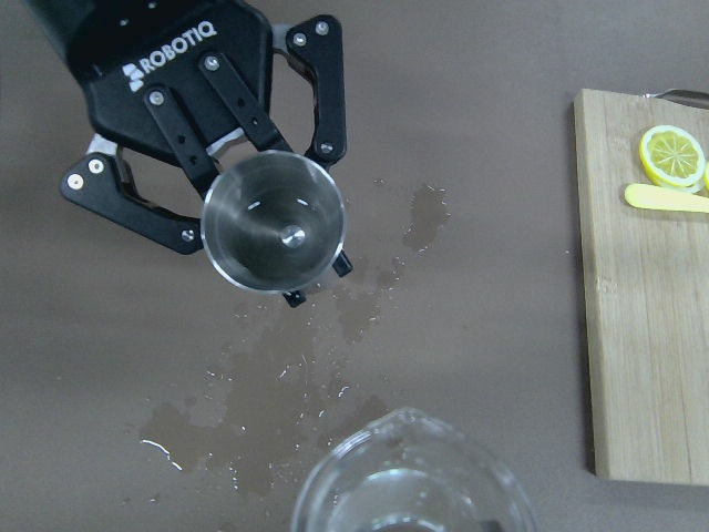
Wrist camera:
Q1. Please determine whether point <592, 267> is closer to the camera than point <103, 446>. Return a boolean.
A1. false

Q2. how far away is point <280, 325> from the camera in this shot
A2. around 39.0 centimetres

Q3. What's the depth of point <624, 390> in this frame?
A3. around 38.2 centimetres

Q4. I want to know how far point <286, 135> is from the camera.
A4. around 43.9 centimetres

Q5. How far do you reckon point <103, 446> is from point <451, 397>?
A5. around 24.9 centimetres

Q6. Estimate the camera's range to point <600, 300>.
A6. around 40.3 centimetres

